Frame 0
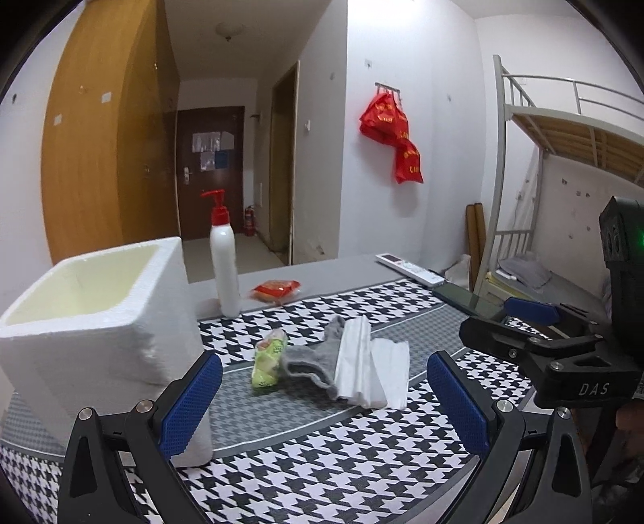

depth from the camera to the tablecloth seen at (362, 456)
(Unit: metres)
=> Roughly 0.18 m.
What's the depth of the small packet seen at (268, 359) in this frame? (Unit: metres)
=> That's 0.26 m.
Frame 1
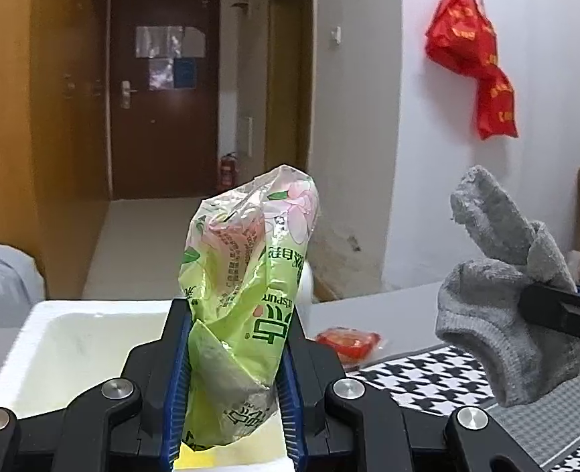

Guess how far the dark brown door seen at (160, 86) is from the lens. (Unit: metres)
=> 3.48 m.
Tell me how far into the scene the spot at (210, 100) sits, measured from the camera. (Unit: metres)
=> The depth is 3.69 m.
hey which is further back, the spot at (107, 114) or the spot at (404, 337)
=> I'd go with the spot at (107, 114).
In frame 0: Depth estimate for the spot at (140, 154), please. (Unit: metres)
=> 1.24 m or so.
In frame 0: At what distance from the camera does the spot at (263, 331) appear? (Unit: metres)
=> It's about 0.36 m away.
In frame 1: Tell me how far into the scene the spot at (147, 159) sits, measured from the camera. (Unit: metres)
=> 3.67 m from the camera.
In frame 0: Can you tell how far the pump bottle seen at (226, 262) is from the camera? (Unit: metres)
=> The pump bottle seen at (226, 262) sits about 0.34 m away.
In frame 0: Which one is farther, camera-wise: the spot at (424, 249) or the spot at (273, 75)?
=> My answer is the spot at (273, 75).
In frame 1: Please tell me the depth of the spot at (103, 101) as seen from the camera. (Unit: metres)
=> Somewhere near 3.22 m.
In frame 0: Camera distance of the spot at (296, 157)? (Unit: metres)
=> About 1.91 m.
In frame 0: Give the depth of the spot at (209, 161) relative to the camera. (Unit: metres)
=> The spot at (209, 161) sits about 3.09 m away.
